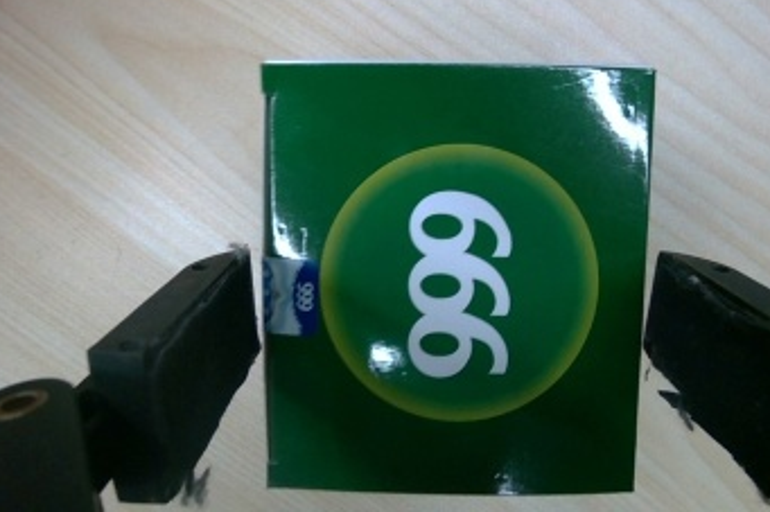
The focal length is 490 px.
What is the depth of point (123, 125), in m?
0.168
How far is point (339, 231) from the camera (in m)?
0.084
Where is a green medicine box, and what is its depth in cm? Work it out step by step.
Position in the image: (457, 172)
Endpoints: (265, 278), (642, 278)
Apparent size = 642 - 265 = 377 px
Real size ≈ 6.5 cm
Depth = focal length · real size / apparent size = 490 · 6.5 / 377 = 8.4 cm
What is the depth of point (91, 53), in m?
0.166
